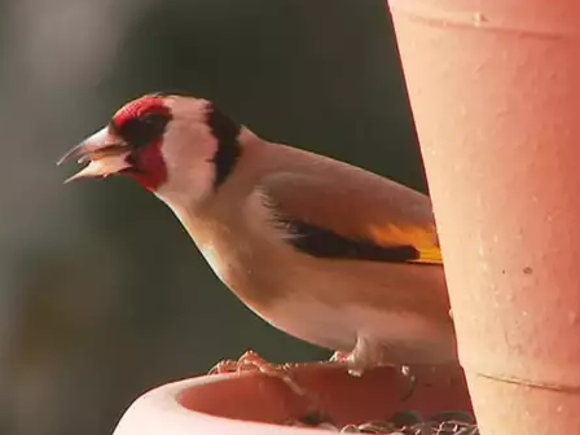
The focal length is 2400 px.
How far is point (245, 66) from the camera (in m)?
0.574
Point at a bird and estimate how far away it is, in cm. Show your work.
Pixel: (291, 232)
Edges: (113, 115), (455, 337)
Span in the image = √((455 - 113)² + (337 - 115)²) = 408 px
Real span ≈ 7.3 cm
Distance from the camera = focal length × real span / span in the image = 2400 × 7.3 / 408 = 42.9 cm
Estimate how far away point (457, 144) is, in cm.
29.0
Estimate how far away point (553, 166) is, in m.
0.282
